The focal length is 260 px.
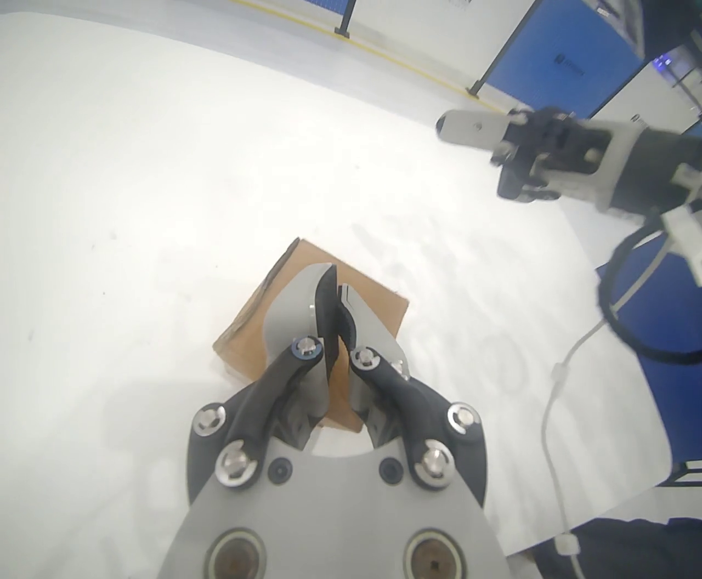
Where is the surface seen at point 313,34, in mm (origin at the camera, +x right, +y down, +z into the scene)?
(-232, -2154, 2100)

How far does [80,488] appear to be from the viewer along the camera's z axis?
13.5 centimetres

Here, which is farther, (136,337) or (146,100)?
(146,100)

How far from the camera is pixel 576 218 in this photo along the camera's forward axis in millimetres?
2178

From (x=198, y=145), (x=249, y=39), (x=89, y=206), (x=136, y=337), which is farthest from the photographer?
(x=249, y=39)

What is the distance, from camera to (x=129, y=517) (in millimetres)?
137

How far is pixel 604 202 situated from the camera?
0.154 meters

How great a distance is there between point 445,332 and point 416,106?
2408 mm

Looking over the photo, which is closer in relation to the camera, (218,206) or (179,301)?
(179,301)

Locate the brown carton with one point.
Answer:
(249,329)

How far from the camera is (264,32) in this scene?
6.107ft

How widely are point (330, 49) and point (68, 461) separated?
283.2 cm

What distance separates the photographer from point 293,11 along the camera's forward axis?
2.143m

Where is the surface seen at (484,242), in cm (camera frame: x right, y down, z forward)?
(20.9, -6.8, 37.8)

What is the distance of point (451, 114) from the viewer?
0.579 feet

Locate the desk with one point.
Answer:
(137,164)

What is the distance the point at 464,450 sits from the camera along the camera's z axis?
0.067 meters

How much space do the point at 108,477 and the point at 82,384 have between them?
6.0cm

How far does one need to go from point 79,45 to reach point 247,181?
0.316 metres
